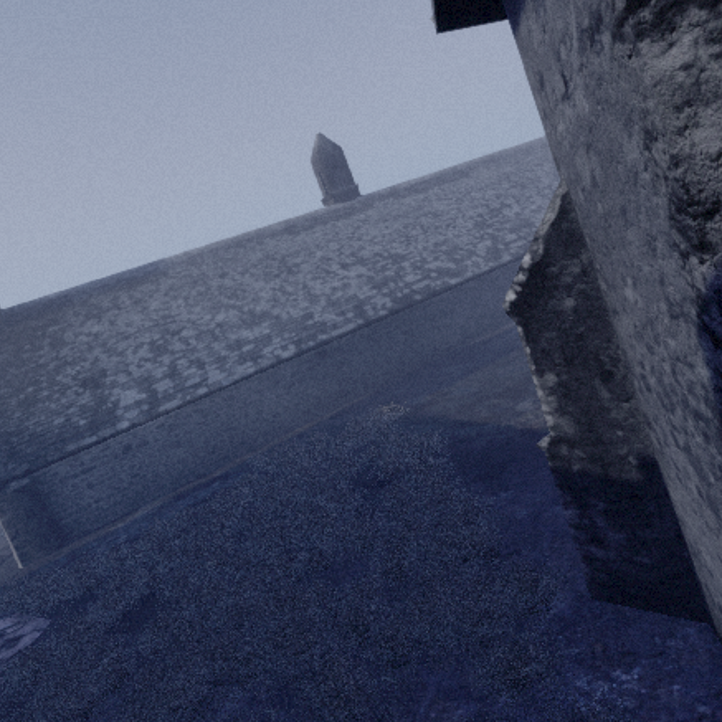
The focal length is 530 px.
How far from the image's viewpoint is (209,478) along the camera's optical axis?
63.5 ft

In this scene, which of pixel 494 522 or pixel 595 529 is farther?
pixel 494 522

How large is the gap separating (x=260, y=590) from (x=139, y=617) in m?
3.30

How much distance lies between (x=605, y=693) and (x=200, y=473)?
1702 cm

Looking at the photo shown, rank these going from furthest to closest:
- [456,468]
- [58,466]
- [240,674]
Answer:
[58,466], [456,468], [240,674]

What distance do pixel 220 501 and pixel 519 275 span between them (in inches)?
483

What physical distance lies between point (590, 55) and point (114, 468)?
1938 centimetres

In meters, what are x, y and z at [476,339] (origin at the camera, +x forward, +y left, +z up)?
(25.83, -5.51, 1.08)

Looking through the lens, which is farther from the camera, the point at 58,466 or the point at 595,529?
the point at 58,466

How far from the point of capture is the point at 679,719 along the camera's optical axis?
210 inches

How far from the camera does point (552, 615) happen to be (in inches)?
281

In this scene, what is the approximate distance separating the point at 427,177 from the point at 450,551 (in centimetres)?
2780

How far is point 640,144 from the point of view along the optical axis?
296cm

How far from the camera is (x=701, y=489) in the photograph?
14.4 ft

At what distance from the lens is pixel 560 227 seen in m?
5.61

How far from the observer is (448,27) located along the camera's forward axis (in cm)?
581

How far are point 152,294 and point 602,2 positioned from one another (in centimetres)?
2362

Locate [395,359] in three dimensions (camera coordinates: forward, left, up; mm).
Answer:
(23860, -1495, 111)

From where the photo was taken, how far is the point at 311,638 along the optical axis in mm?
7833

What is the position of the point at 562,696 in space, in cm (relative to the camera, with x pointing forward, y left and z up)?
(598, -216, -362)

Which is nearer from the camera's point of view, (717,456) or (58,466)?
(717,456)

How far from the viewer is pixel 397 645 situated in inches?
279

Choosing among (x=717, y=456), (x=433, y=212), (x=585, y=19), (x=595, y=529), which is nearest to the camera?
(x=585, y=19)
